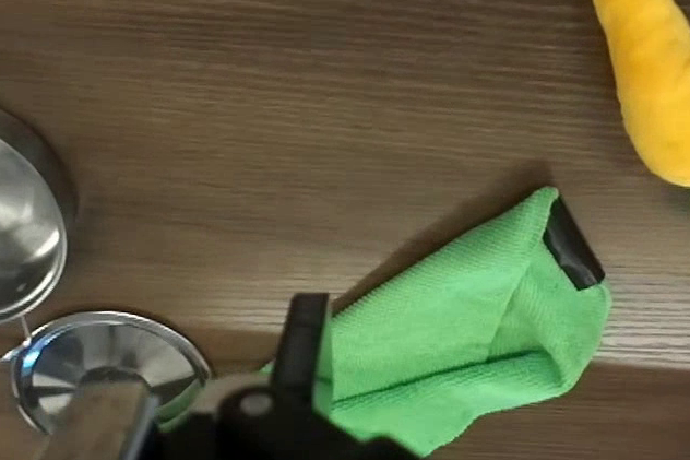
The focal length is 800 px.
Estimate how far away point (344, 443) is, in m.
0.099
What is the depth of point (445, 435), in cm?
40.8
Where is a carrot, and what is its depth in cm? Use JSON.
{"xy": [680, 104], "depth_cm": 27.7}
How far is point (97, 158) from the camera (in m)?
0.336
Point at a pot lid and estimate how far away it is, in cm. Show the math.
Position in the image: (97, 344)
Opposite edges: (12, 382), (198, 350)
Apparent size = sqrt((198 - 12)**2 + (382 - 350)**2) = 189 px
Physical size ~ 9.3 cm
Distance from the camera = focal length * physical size / apparent size = 800 * 9.3 / 189 = 39.4 cm
